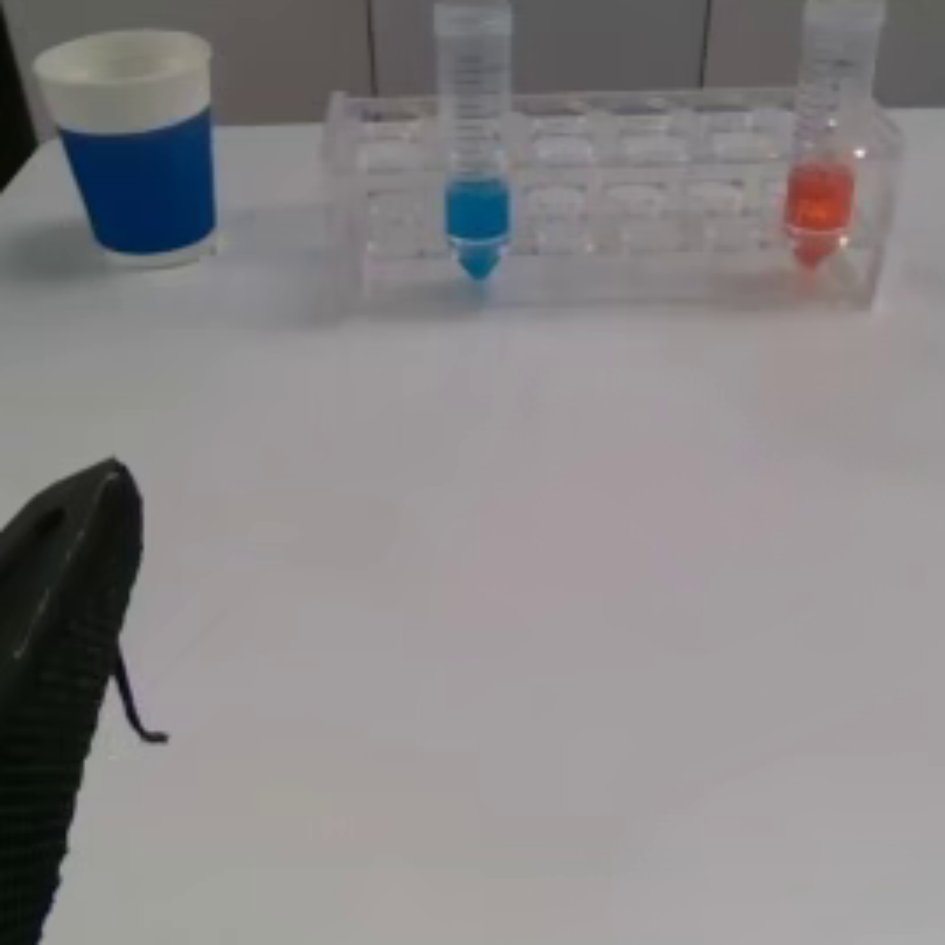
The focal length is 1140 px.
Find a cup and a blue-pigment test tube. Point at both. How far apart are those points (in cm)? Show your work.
Cup: pixel (148, 204), depth ≈ 51.8 cm
Blue-pigment test tube: pixel (467, 19), depth ≈ 44.4 cm
Gap in the image plane ≈ 15.4 cm
Depth gap = 51.8 − 44.4 = 7.4 cm
Straight-line distance = √(gap in the image plane² + depth gap²) = √(15.4² + 7.4²) = 17.1 cm
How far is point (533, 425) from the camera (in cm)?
43.3
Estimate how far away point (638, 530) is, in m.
0.383
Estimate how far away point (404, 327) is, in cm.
49.4
